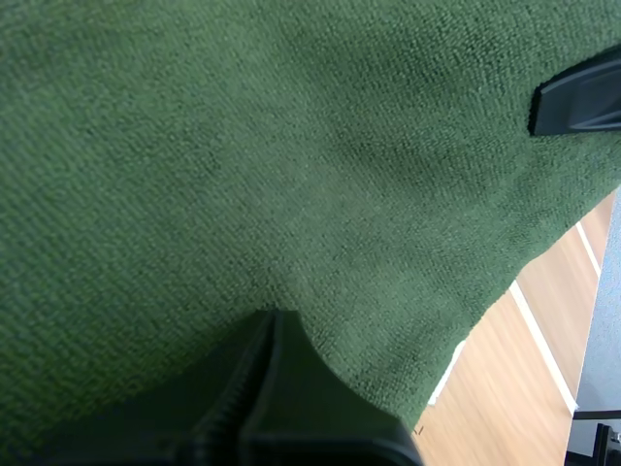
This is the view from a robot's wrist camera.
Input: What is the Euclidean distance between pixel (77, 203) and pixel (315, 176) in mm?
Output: 74 mm
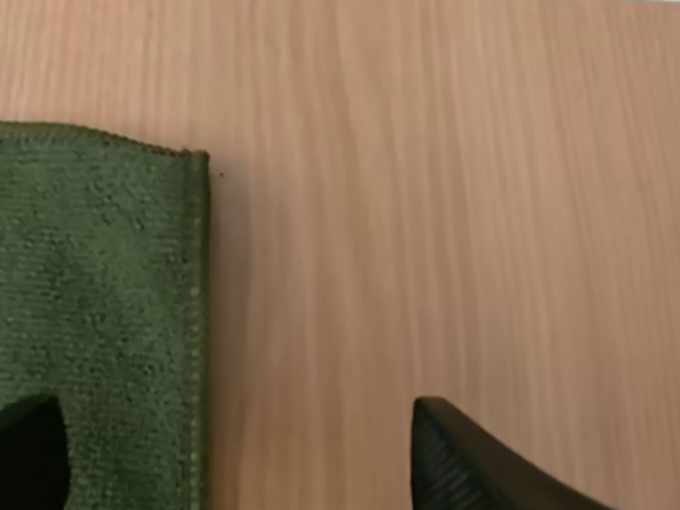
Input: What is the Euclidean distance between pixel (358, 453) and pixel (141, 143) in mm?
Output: 100 mm
